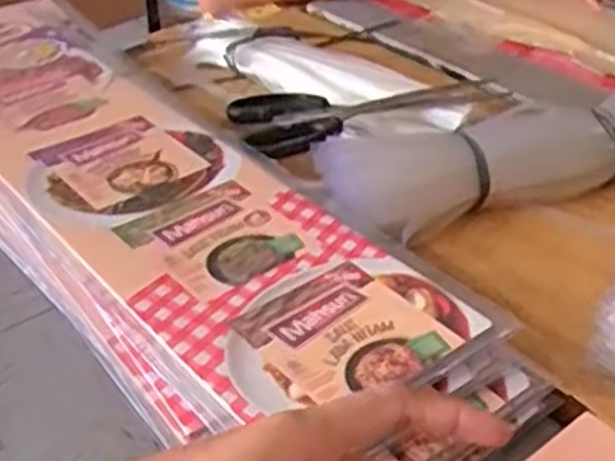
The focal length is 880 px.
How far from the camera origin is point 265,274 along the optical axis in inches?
17.62

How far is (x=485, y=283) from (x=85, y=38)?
41.9 cm

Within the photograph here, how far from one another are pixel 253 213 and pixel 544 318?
170mm

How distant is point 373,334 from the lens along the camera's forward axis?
1.323 ft

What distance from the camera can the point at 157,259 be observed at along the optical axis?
462 mm

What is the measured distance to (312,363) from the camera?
1.286 ft

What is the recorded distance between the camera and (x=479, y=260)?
503 millimetres

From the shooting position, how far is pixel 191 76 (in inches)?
28.58

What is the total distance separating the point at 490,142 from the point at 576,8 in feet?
1.256

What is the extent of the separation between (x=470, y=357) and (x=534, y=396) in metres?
0.038

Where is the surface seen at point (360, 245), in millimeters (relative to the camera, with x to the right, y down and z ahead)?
(29, 8, 462)

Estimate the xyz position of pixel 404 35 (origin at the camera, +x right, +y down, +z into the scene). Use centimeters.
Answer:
(8.8, -17.2, 78.3)

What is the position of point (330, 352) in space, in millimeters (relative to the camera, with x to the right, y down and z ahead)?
(11, 56, 396)

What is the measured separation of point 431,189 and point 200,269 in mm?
140

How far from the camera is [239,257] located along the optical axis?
0.461 metres

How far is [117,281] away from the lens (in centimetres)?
45.2

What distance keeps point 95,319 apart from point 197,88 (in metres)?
0.302

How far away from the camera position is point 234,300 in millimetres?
431
